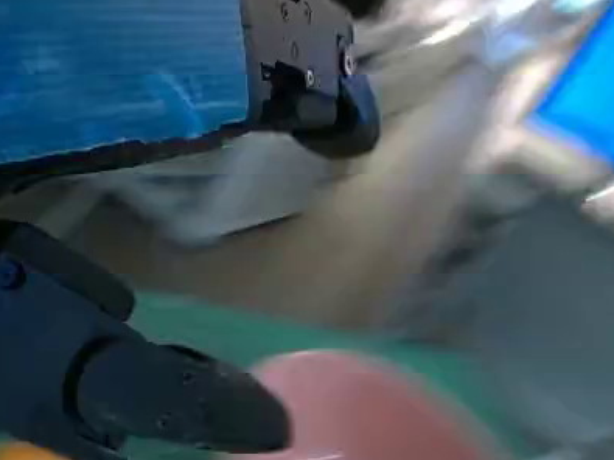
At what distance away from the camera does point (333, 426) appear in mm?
406

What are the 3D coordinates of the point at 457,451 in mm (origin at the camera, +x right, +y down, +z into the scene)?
(95, 141, 396)

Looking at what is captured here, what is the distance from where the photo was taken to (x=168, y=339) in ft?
1.548

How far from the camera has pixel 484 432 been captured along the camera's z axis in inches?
22.39

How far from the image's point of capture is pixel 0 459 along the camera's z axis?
291 mm

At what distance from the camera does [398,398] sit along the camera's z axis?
0.411m

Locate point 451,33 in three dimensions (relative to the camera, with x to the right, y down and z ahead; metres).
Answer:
(0.467, -0.640, 2.019)

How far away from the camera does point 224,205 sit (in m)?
1.618

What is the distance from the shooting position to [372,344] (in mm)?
601

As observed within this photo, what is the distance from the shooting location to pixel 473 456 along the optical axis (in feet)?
1.282

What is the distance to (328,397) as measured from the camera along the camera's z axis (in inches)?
15.76

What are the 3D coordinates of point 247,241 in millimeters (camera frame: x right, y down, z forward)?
(-174, 34, 1775)
